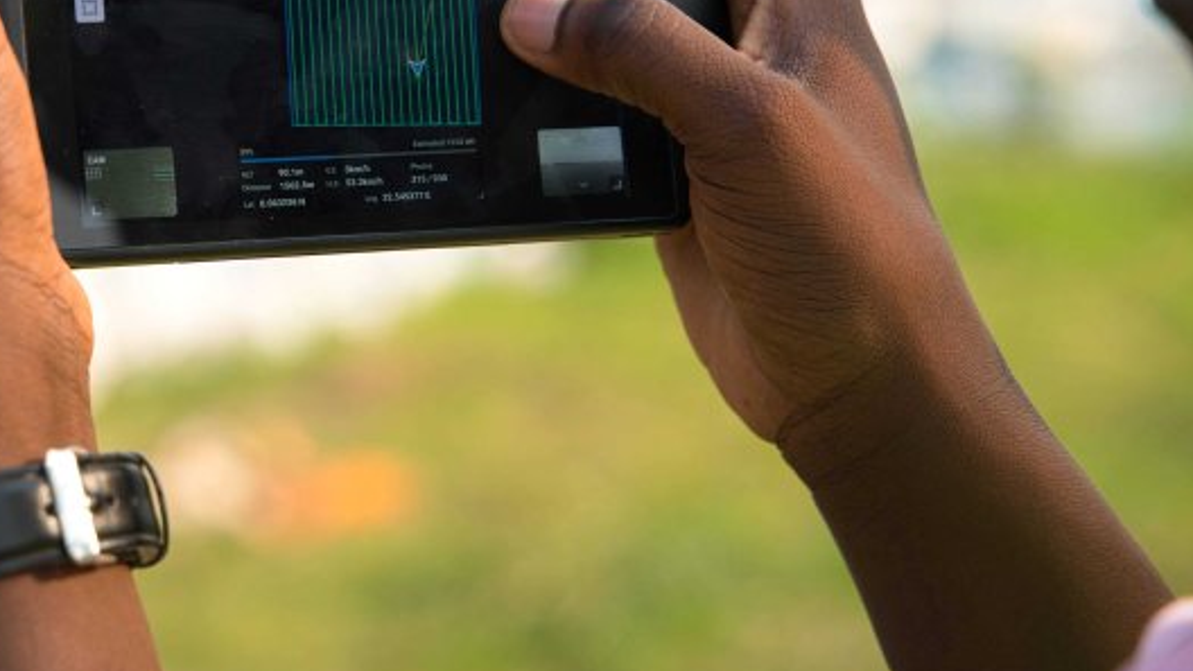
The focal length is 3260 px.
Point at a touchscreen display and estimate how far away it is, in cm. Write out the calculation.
Position in the image: (324, 53)
Endpoints: (30, 48), (663, 134)
Apparent span = sqrt((663 - 30)^2 + (134 - 48)^2) = 639 px
Real span: about 15.3 cm
Distance = focal length * real span / apparent span = 3260 * 15.3 / 639 = 78.1 cm
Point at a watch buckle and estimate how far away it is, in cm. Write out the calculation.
Position in the image: (73, 507)
Endpoints: (57, 448), (89, 565)
Apparent span = sqrt((89 - 57)^2 + (565 - 448)^2) = 121 px
Real span: about 2.4 cm
Distance = focal length * real span / apparent span = 3260 * 2.4 / 121 = 64.7 cm
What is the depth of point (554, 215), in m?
0.796
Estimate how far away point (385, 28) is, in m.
0.785
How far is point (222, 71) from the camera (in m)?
0.780
